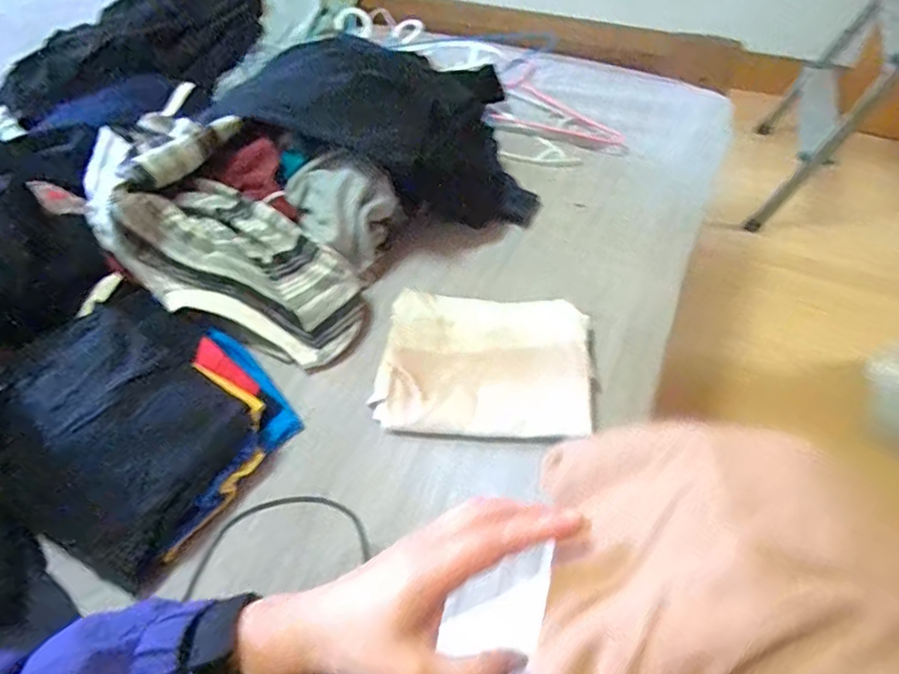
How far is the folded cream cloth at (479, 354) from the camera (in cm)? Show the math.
Edges: (378, 366), (594, 380)
Actual span ≈ 26.5 cm
Span in pixels = sqrt((594 - 378)^2 + (380 - 366)^2) = 216 px
Focal length ≈ 570 px
Depth = focal length * actual span / span in pixels = 570 * 26.5 / 216 = 69.9 cm
